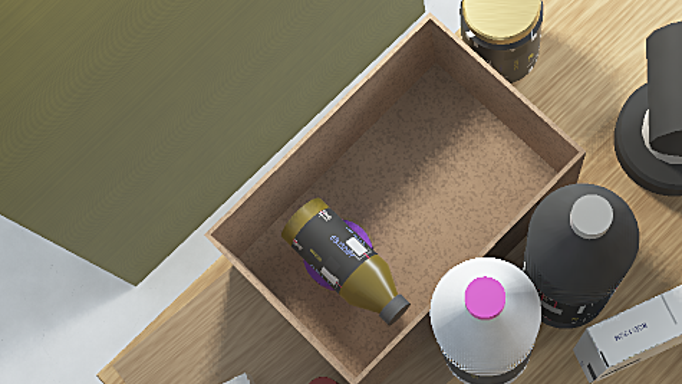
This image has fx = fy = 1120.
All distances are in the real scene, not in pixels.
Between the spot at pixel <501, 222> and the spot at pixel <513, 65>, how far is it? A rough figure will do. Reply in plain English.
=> Measured in 3D, the distance from the spot at pixel <513, 65> to the spot at pixel <501, 222> is 157 millimeters.
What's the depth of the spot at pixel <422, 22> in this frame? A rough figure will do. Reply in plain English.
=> The distance from the camera to the spot at pixel <422, 22> is 1073 millimeters.
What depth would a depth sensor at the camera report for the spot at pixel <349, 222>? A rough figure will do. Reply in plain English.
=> Relative to the camera, the spot at pixel <349, 222> sits at a depth of 1135 millimeters.
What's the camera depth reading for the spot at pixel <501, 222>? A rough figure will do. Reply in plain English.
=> The distance between the lens and the spot at pixel <501, 222> is 1134 millimeters.
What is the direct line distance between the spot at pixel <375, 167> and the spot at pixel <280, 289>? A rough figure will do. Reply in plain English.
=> The spot at pixel <280, 289> lies at a distance from the spot at pixel <375, 167> of about 159 millimeters.
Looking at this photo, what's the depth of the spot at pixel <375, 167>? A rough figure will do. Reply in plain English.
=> Seen from the camera, the spot at pixel <375, 167> lies at a depth of 1166 millimeters.
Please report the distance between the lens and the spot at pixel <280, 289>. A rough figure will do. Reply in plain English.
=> The estimated depth of the spot at pixel <280, 289> from the camera is 1147 millimeters.
